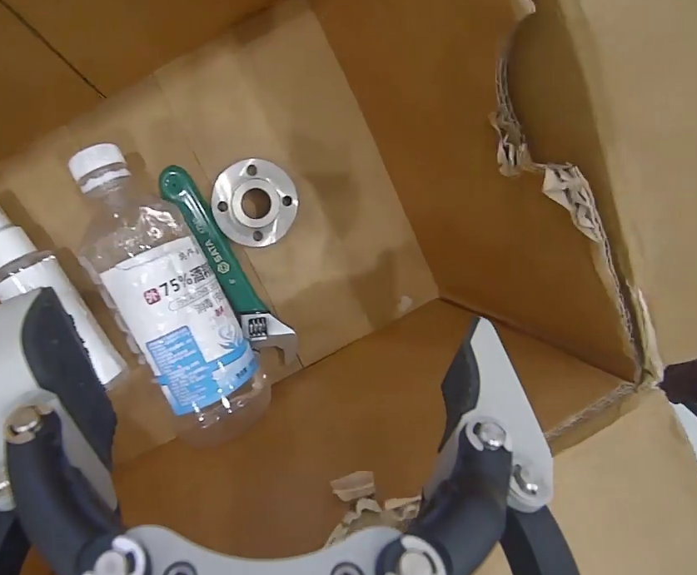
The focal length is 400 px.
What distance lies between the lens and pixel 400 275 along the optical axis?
299 mm

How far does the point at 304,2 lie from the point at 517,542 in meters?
0.289

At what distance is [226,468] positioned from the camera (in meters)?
0.214

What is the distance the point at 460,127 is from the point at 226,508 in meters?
0.211

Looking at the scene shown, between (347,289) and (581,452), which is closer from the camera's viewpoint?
(581,452)

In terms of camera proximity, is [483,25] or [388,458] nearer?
[483,25]

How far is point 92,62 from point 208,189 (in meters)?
0.095

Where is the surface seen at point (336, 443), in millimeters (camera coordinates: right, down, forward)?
(-6, 78, 199)

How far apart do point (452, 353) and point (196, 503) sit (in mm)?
163

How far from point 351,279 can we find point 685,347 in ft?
0.585

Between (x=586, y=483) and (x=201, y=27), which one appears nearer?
(x=586, y=483)

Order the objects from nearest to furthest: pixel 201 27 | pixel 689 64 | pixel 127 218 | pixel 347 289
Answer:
pixel 689 64, pixel 127 218, pixel 201 27, pixel 347 289

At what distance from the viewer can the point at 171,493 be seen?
213 millimetres

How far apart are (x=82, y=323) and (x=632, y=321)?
0.268 m

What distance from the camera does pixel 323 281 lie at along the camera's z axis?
0.284 m

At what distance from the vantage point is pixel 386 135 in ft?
0.840

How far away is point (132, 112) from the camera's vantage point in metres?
0.231

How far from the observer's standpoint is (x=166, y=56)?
0.223 metres

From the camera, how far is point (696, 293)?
6.20 inches

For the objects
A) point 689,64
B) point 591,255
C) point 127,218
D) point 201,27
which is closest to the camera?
point 689,64

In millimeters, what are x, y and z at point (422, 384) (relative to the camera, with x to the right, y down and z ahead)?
(39, 51, 219)

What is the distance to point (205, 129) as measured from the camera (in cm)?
24.5

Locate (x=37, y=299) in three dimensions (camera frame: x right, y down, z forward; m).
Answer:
(-0.075, 0.003, 0.084)
